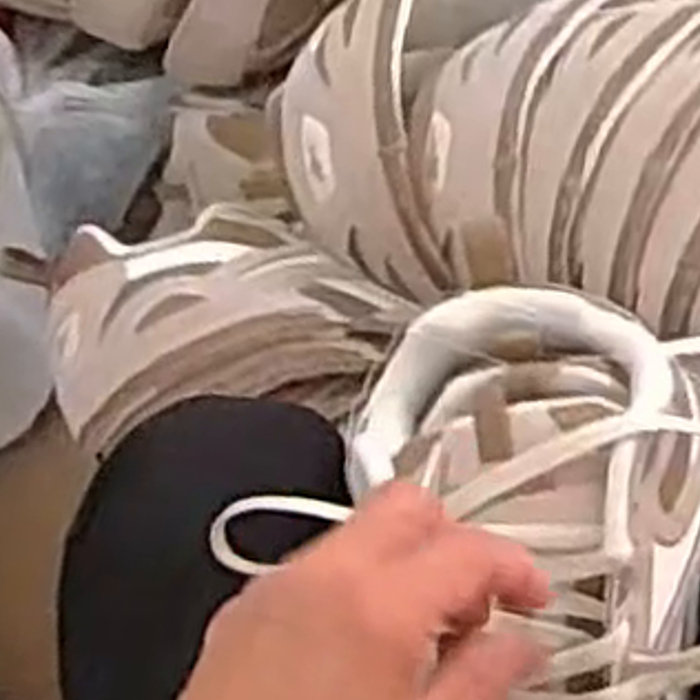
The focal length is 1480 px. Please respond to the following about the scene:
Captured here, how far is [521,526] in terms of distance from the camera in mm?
470

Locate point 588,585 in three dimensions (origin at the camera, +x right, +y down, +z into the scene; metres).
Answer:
(0.076, 0.076, 0.470)

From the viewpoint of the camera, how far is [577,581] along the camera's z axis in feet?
1.540

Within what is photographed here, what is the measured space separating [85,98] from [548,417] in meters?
0.494

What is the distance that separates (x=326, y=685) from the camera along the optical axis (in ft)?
1.199

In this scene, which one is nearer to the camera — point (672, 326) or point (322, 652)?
point (322, 652)

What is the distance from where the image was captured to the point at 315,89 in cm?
66.0

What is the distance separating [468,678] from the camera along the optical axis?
15.84 inches

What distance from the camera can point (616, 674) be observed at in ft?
1.523

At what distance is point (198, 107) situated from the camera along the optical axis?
2.802 feet

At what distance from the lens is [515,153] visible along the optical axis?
23.95 inches

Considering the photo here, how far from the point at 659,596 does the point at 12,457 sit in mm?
552

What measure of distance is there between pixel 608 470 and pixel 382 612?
119 millimetres

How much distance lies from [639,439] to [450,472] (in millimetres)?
62

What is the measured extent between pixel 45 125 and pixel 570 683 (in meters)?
0.542

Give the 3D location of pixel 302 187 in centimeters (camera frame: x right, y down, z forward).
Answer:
(-2.1, -7.3, 67.2)

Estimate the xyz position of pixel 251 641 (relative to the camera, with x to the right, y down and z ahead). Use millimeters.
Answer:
(-25, 76, 390)

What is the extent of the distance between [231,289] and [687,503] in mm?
227

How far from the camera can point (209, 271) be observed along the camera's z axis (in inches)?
25.68
